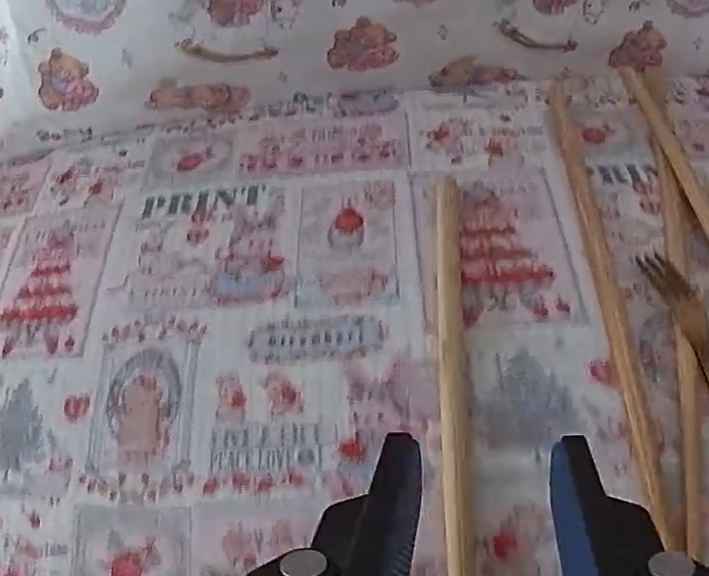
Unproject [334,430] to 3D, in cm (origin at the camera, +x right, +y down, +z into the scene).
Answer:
(-0.7, 4.2, 17.4)

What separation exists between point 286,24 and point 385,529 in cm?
19.9

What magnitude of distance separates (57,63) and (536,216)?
21.1 cm

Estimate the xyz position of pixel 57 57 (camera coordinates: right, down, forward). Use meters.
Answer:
(-0.133, -0.097, 0.224)

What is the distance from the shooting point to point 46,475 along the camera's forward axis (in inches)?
6.86

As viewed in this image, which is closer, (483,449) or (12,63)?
(483,449)

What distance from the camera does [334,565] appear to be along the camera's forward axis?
84 mm

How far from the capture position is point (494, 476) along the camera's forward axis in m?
0.159

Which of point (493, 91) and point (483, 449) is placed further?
point (493, 91)

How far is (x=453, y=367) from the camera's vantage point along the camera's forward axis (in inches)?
7.08

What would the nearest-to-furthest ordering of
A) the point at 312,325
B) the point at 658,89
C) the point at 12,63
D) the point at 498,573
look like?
the point at 498,573
the point at 312,325
the point at 12,63
the point at 658,89

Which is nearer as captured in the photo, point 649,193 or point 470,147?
point 649,193

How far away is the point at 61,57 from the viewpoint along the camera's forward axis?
8.83 inches

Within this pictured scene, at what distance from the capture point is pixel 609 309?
0.604ft

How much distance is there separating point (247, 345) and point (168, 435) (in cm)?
3.9

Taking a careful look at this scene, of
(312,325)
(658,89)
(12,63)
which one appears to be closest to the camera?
(312,325)

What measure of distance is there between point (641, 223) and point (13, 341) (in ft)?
0.807

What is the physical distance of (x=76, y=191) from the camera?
25.3 cm

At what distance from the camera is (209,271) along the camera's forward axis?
21.6cm

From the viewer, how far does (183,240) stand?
226 millimetres

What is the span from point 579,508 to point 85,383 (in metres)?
0.167

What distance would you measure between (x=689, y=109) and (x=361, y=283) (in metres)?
0.181

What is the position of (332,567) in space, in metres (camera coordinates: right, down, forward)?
(-0.005, 0.041, 0.083)
